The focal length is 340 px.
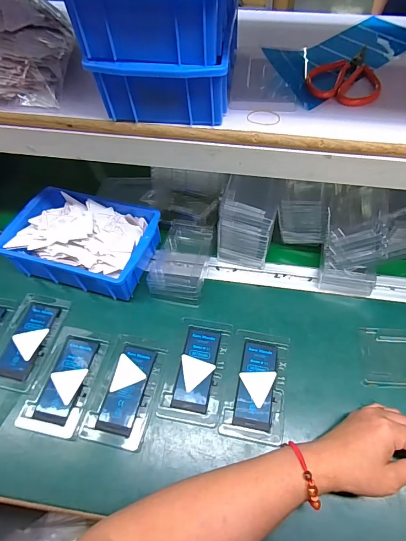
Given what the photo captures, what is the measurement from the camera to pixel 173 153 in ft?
1.27

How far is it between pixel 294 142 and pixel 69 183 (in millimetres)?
692

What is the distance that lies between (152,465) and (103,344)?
0.527 feet

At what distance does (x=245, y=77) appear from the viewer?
389mm

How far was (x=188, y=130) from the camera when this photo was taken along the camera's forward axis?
357 mm

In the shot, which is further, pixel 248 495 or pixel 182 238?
pixel 182 238

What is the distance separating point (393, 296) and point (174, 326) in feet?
1.05

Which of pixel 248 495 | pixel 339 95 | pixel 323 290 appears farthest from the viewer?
pixel 323 290

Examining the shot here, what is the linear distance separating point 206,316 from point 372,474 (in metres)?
0.26

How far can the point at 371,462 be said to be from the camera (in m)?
0.33

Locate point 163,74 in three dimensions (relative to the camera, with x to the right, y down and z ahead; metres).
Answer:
(-0.035, -0.180, 0.309)

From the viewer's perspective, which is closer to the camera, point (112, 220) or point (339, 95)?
point (339, 95)

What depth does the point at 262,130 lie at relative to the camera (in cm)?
34.6

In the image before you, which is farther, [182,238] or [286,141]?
[182,238]

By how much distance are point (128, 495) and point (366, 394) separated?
29.5 cm

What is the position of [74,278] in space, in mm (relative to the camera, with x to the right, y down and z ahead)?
(-180, 10, 502)

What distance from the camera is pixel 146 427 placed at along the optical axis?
0.41 metres

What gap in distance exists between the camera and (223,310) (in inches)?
18.96

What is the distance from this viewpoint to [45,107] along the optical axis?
0.38m

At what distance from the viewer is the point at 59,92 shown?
0.39 metres

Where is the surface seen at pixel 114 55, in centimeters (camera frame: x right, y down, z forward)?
(-7.7, -19.0, 30.2)

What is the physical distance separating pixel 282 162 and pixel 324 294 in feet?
0.71

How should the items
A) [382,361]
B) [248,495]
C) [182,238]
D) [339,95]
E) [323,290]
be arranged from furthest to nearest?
[182,238] > [323,290] > [382,361] > [339,95] > [248,495]
